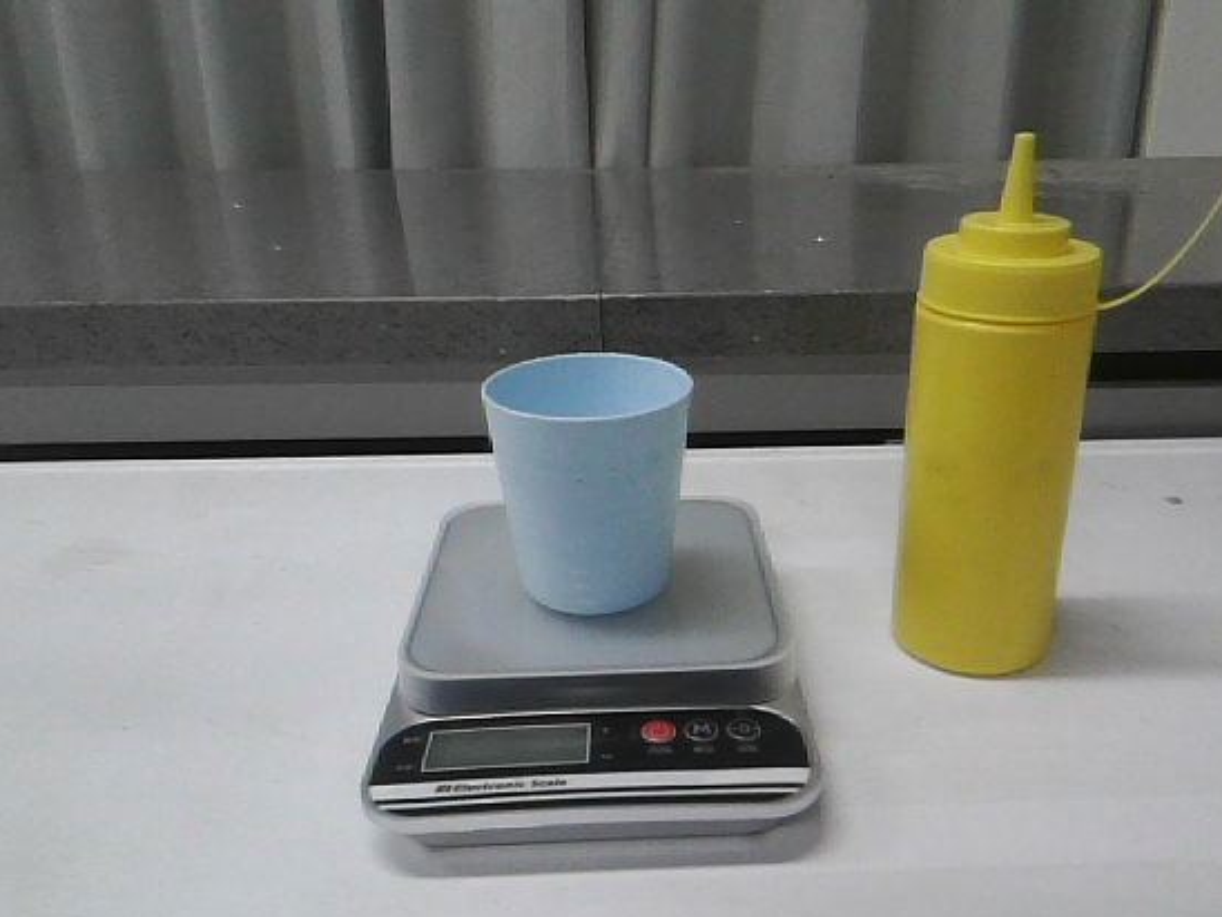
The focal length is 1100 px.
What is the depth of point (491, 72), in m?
1.21
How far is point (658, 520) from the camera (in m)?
0.40
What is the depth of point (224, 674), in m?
0.45
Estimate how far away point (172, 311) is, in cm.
62.7
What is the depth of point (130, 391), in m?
0.66
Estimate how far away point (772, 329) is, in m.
0.63
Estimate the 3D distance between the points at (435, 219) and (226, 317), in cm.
63.8
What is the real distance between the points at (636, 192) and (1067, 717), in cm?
93.2
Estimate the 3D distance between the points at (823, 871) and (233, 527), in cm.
38.3
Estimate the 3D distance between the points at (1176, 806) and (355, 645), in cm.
32.1
